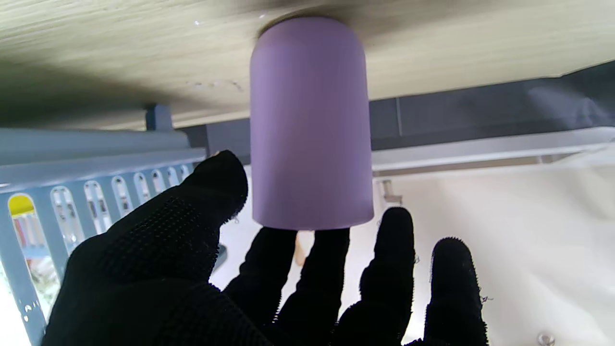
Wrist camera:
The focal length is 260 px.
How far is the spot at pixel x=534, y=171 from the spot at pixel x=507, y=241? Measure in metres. 0.122 m
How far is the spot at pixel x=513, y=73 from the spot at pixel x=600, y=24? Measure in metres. 0.172 m
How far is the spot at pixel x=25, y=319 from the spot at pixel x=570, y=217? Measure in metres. 0.629 m
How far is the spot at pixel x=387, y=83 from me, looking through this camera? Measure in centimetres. 32.3 cm
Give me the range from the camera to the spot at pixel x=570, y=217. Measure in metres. 0.403 m
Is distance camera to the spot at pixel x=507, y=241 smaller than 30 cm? no
